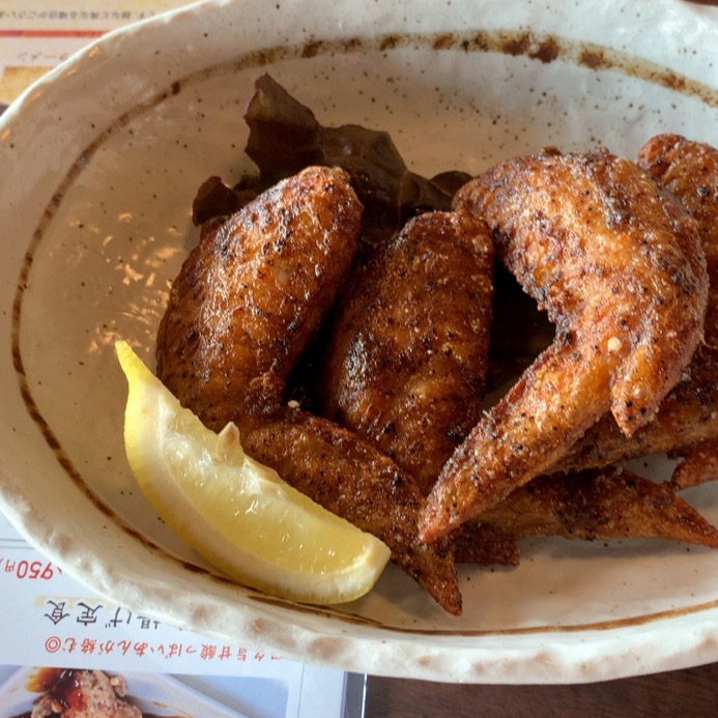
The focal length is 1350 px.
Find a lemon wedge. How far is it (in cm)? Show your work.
Location: (238, 501)
Edge pixels: (115, 348), (360, 596)
Apparent size = sqrt((360 - 115)^2 + (596 - 348)^2) = 349 px
Physical size: about 7.0 cm
Depth = focal length * physical size / apparent size = 1350 * 7.0 / 349 = 27.1 cm
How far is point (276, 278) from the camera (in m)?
0.298
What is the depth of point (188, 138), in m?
0.343
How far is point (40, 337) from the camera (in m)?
0.309
